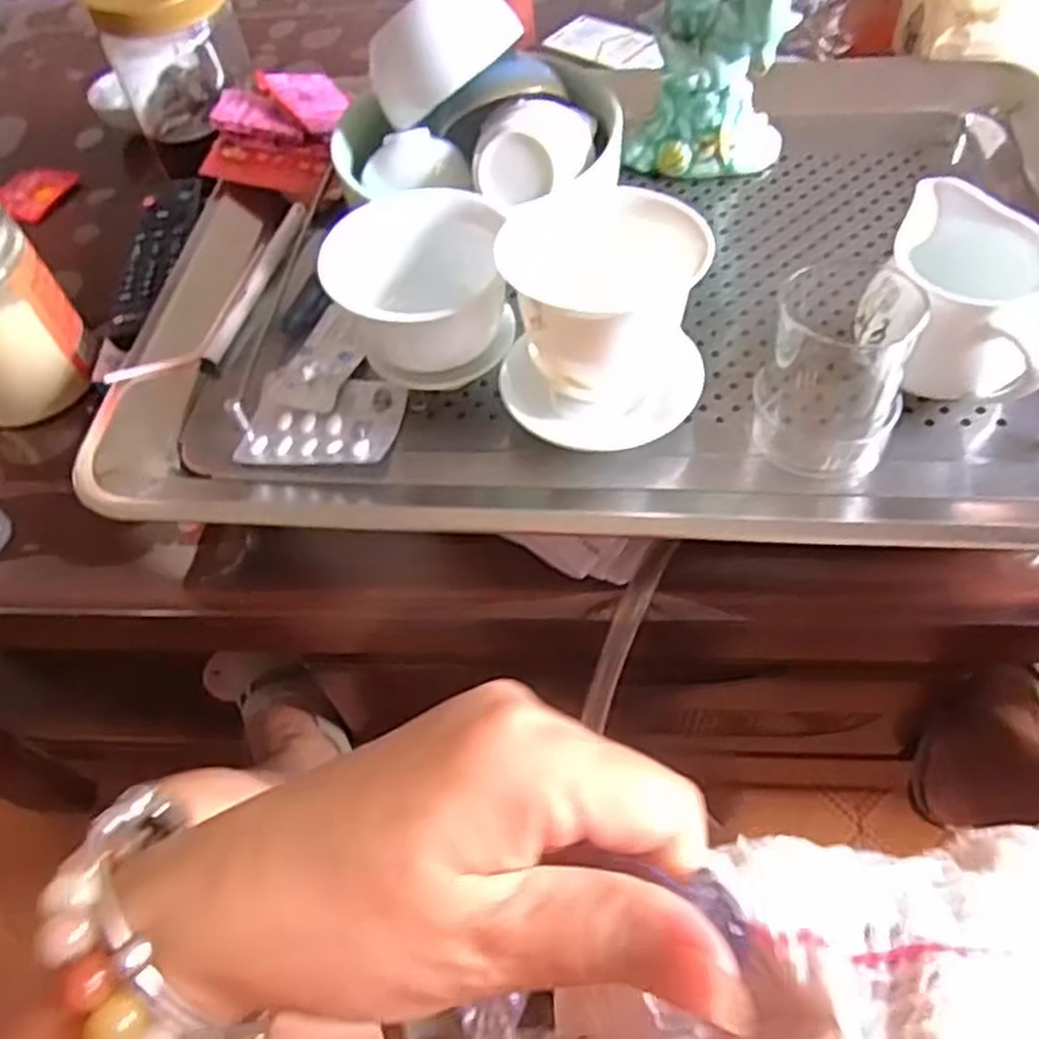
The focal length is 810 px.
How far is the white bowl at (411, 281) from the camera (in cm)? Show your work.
Endpoints: (319, 281), (504, 281)
Real size ≈ 9.1 cm
Size in the image = 504 - 319 = 185 px
Depth = focal length × real size / size in the image = 810 × 9.1 / 185 = 39.8 cm
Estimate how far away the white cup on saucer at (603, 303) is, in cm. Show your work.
Endpoints: (603, 187), (603, 451)
Real size ≈ 12.3 cm
Size in the image = 451 - 187 = 264 px
Depth = focal length × real size / size in the image = 810 × 12.3 / 264 = 37.7 cm
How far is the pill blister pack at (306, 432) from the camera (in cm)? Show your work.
Endpoints: (249, 422), (402, 422)
Real size ≈ 7.8 cm
Size in the image = 402 - 249 = 153 px
Depth = focal length × real size / size in the image = 810 × 7.8 / 153 = 41.3 cm
